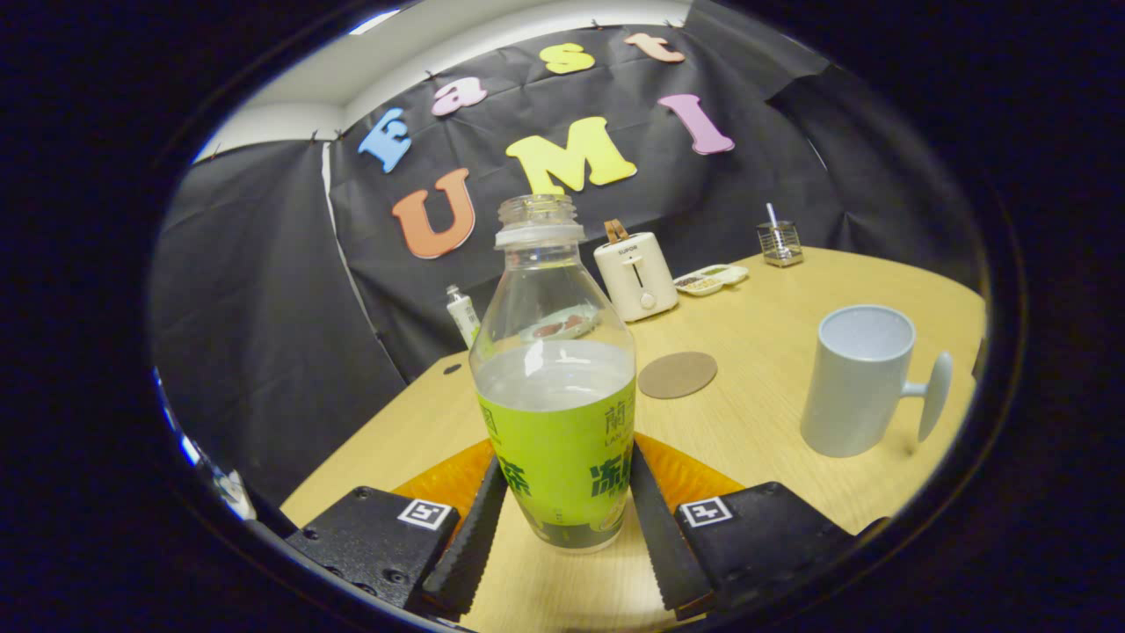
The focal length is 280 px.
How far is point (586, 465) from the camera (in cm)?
8.5
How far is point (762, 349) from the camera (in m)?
0.270
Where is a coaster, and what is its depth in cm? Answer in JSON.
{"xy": [678, 374], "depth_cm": 29.7}
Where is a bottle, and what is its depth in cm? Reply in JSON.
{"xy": [552, 357], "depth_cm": 8.5}
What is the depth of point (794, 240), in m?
0.457
